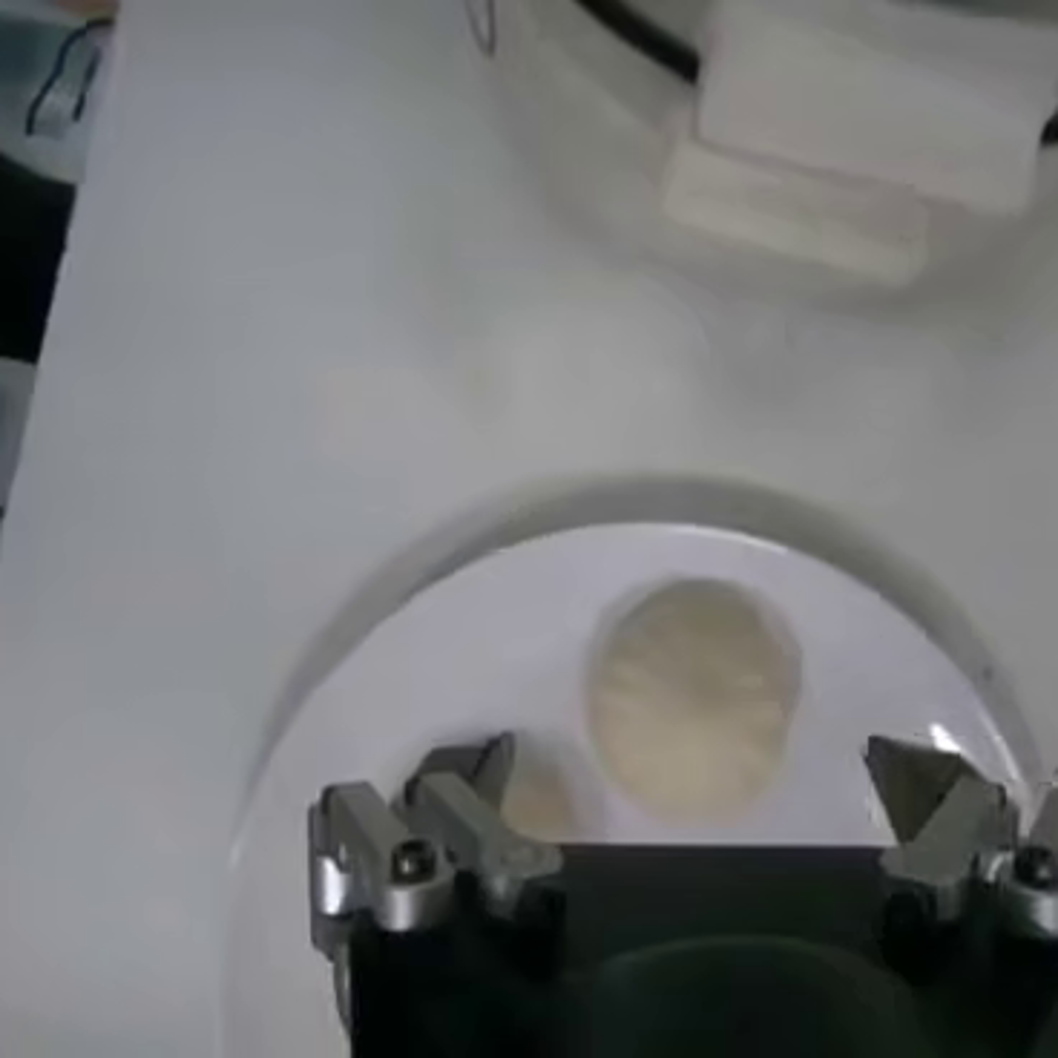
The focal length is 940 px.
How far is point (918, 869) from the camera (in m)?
0.149
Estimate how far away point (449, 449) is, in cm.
38.6
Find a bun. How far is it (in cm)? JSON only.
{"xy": [697, 694], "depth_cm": 37.4}
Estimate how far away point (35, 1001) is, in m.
0.348
